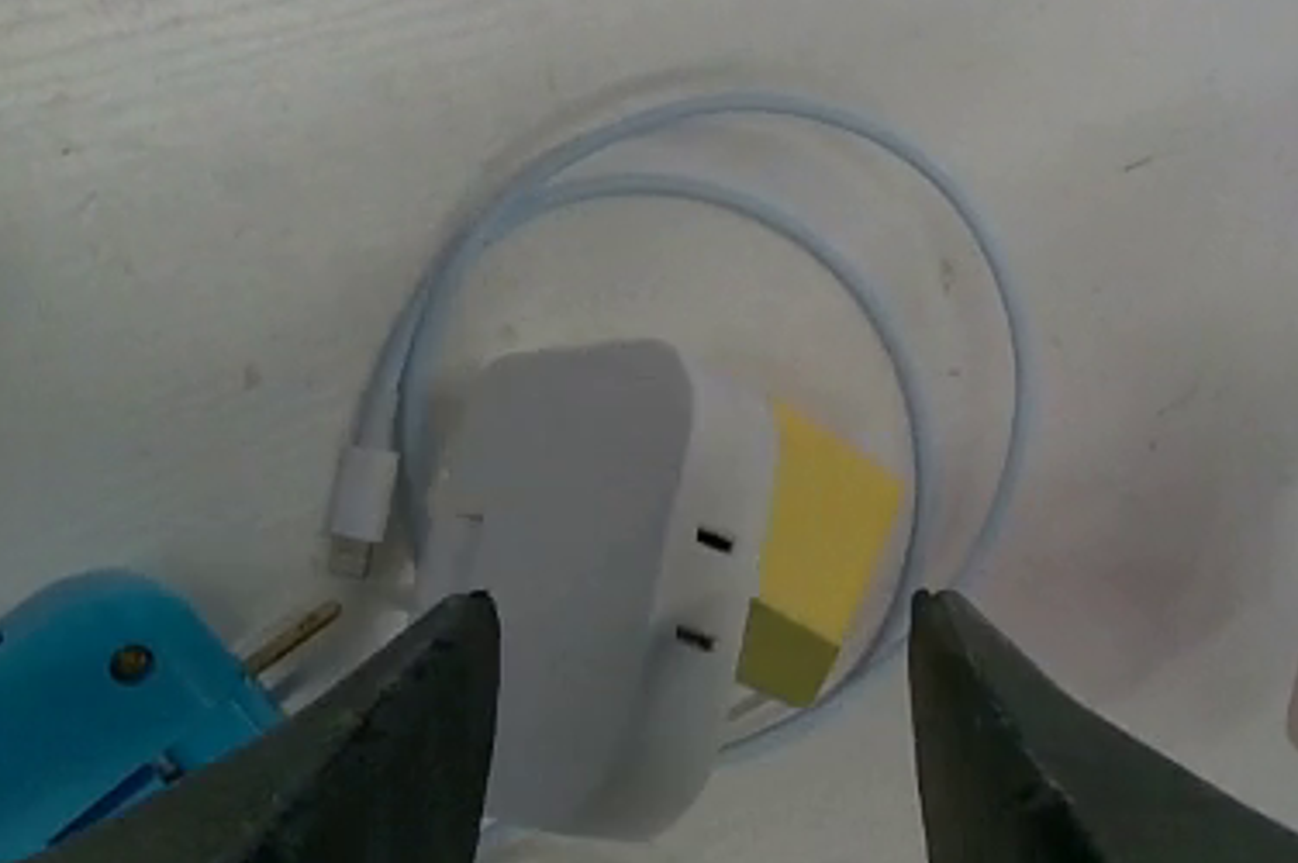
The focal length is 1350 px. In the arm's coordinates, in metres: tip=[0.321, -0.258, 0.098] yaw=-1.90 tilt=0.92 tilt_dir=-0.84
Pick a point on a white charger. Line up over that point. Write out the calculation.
White charger: at (571, 564)
Where the gripper would land: (594, 563)
Error right in the picture ≈ 0.000 m
Error up in the picture ≈ -0.001 m
Picture right, in the arm's axes = (cos(yaw), sin(yaw)) = (cos(-1.90), sin(-1.90)) = (-0.323, -0.946)
Picture up, in the arm's axes = (-sin(yaw), cos(yaw)) = (0.946, -0.323)
Move = error right × picture right + error up × picture up = 0.000 × (-0.323, -0.946) + (-0.001) × (0.946, -0.323) = (-0.001, 0.000) m
New position = tip + move = (0.321, -0.258) + (-0.001, 0.000) = (0.320, -0.258) m
Distance to move = √((-0.001)² + 0.000²) = 0.001 m
Lined up before the move (within 0.02 m)? 0.001 < 0.02, so yes
